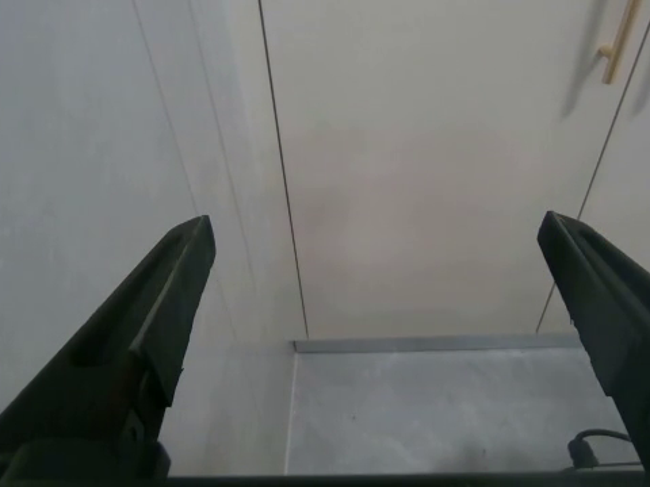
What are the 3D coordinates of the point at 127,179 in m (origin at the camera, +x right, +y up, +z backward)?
(-0.103, 0.034, -0.235)

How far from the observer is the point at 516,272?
657 millimetres

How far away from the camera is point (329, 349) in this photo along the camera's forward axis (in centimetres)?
84.9

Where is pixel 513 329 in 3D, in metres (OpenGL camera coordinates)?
(0.326, -0.148, -0.741)

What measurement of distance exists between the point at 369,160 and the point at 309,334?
34.5 cm

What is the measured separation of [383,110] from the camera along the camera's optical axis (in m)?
0.489

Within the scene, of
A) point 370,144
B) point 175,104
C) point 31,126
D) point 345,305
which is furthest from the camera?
point 345,305

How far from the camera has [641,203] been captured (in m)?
0.568

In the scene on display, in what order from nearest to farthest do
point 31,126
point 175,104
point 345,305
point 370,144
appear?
point 31,126 < point 175,104 < point 370,144 < point 345,305

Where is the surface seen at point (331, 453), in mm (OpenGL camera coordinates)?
(10, -347, -720)

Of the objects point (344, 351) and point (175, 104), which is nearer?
point (175, 104)

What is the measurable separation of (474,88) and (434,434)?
1.827 feet

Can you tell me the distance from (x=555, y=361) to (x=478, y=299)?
258 millimetres

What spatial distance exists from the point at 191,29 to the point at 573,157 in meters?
0.454

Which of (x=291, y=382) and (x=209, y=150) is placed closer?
(x=209, y=150)

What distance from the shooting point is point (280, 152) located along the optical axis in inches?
20.59

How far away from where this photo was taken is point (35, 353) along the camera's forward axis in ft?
0.578

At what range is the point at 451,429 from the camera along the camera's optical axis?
734mm

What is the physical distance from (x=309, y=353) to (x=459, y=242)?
385mm

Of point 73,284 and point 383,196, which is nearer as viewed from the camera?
point 73,284

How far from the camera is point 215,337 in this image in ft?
1.259

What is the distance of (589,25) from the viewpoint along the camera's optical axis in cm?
42.8

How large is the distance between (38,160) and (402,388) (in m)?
0.732
